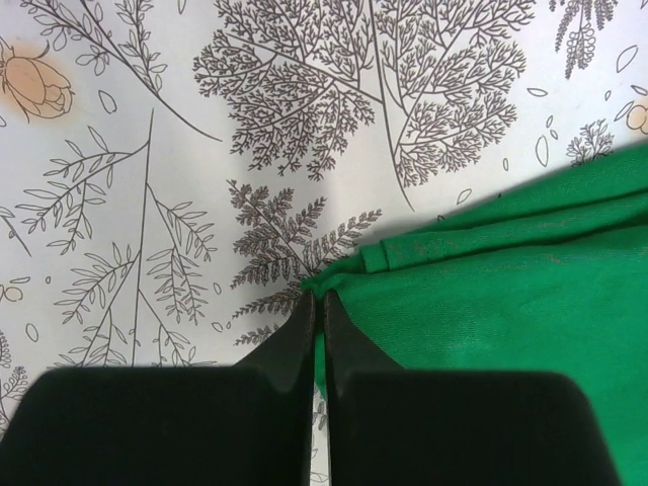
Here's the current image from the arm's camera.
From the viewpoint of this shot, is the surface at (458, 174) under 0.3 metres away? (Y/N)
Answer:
Y
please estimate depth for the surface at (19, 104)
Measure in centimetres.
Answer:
11.9 centimetres
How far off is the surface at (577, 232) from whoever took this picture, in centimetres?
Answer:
14.2 centimetres
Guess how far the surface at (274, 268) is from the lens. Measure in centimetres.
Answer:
14.9 centimetres
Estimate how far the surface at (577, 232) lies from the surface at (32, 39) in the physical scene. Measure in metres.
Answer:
0.186 metres
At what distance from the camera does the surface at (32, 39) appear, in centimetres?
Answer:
11.4 centimetres
